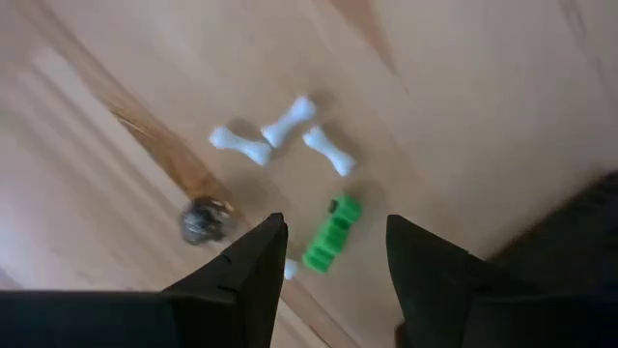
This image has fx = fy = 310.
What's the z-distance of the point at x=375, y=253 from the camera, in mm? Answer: about 151 millimeters
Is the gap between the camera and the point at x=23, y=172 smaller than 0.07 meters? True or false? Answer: false
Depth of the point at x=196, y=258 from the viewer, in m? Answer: about 0.147 meters
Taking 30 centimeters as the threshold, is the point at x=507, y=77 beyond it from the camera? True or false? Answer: false
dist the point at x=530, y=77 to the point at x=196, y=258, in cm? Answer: about 17.4 centimeters
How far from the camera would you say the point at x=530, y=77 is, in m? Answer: about 0.139 meters
